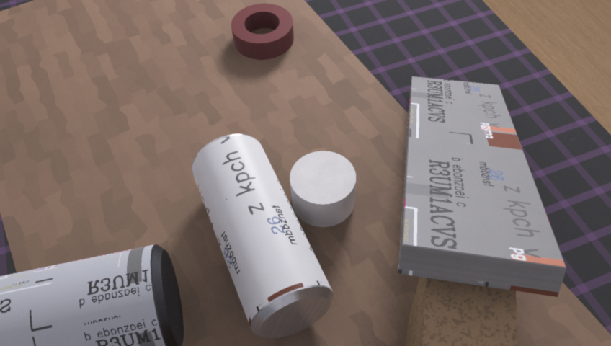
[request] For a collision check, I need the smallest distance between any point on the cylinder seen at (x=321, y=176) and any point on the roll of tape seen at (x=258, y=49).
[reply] 138 millimeters
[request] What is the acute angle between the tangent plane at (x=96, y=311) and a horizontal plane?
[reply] 26°
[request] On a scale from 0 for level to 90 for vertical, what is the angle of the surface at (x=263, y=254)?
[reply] 12°
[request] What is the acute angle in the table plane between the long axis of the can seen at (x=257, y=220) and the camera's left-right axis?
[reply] 67°
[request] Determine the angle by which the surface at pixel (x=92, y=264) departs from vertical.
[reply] 60°
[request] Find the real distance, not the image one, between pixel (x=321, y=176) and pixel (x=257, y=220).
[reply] 69 millimeters
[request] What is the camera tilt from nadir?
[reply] 37°
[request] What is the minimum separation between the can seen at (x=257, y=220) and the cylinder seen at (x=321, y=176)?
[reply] 6 millimeters
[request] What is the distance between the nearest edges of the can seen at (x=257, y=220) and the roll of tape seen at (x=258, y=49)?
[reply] 123 millimeters
